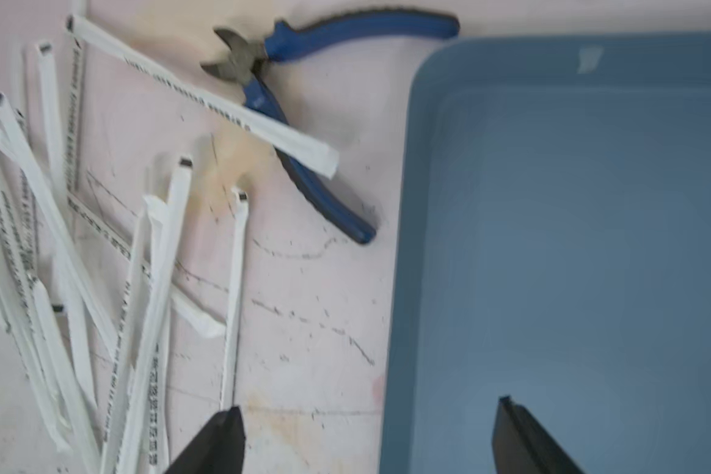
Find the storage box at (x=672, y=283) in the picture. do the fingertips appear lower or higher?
lower

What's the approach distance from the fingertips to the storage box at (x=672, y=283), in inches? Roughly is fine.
4 inches

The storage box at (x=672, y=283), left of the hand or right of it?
right

